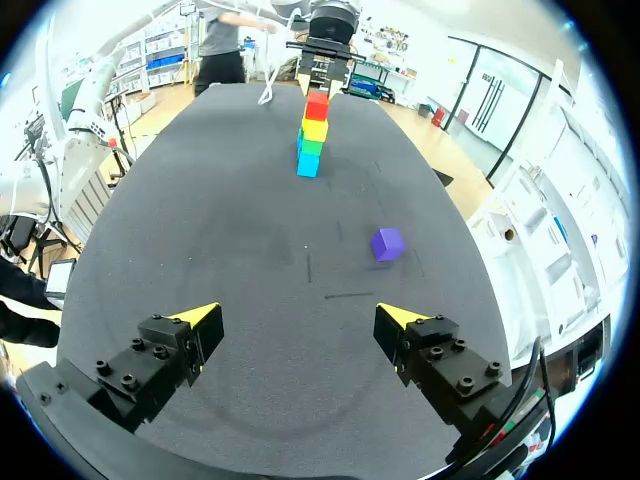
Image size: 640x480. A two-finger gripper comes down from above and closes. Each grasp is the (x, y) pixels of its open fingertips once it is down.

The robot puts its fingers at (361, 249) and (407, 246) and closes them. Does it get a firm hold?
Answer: Yes

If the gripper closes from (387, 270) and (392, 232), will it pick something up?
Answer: Yes

